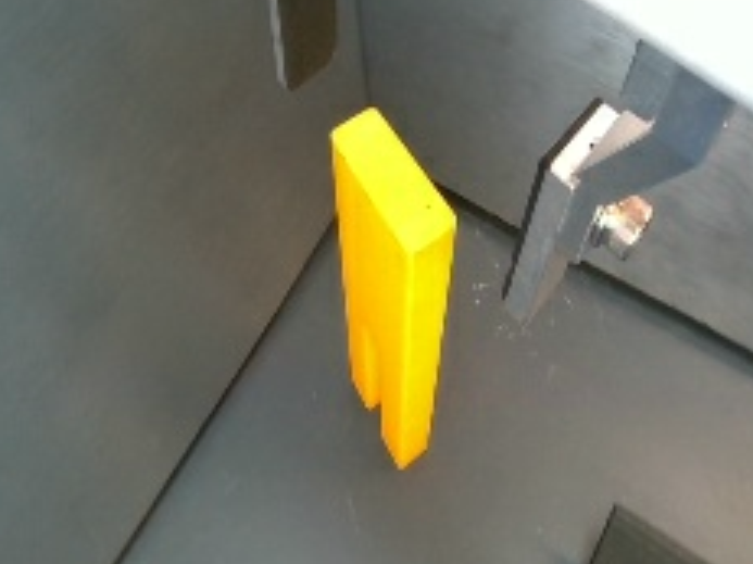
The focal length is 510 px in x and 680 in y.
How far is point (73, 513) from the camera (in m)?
0.248
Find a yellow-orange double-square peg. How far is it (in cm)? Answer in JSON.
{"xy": [396, 229], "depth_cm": 16.8}
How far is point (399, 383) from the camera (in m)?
0.222
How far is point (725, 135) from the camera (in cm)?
29.8
